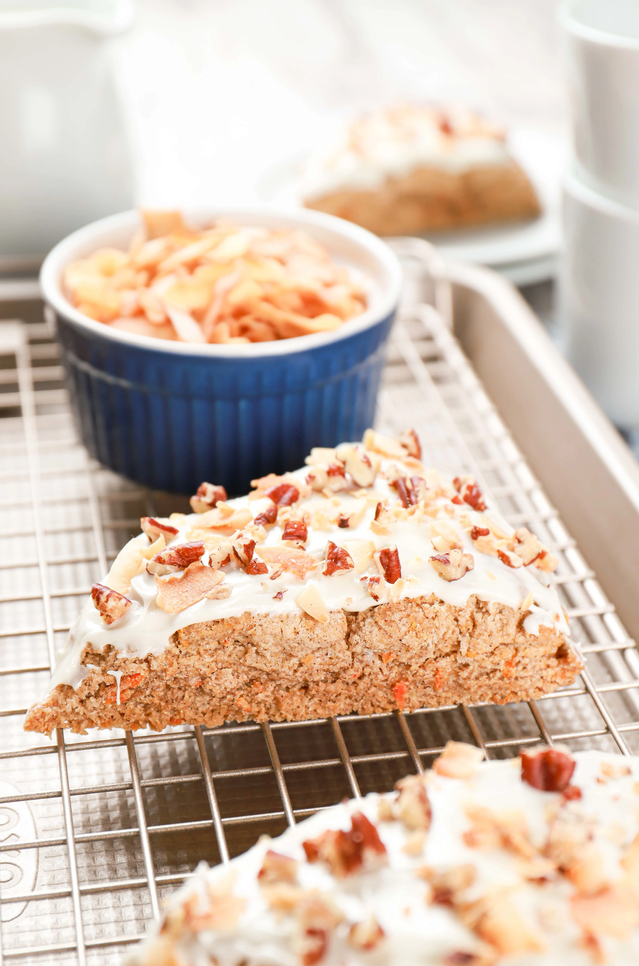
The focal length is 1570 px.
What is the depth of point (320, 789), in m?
0.353
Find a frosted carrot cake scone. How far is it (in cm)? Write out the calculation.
Location: (315, 604)
Opposite edges: (68, 642), (555, 565)
Size in pixels = √((555 − 68)² + (642 − 565)²) = 493 px
True size ≈ 11.2 cm
Depth = focal length × true size ÷ size in pixels = 1570 × 11.2 ÷ 493 = 35.7 cm
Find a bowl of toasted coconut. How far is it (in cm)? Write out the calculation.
Location: (220, 339)
Opposite edges: (64, 354), (391, 322)
Size in pixels = √((391 − 64)² + (354 − 322)²) = 329 px
True size ≈ 8.8 cm
Depth = focal length × true size ÷ size in pixels = 1570 × 8.8 ÷ 329 = 42.0 cm
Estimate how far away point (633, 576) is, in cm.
39.3
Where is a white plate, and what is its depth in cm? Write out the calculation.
Location: (479, 240)
Opposite edges: (256, 187), (558, 216)
Size in pixels = √((558 − 256)² + (216 − 187)²) = 303 px
True size ≈ 11.0 cm
Depth = focal length × true size ÷ size in pixels = 1570 × 11.0 ÷ 303 = 57.0 cm
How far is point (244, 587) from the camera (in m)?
0.348
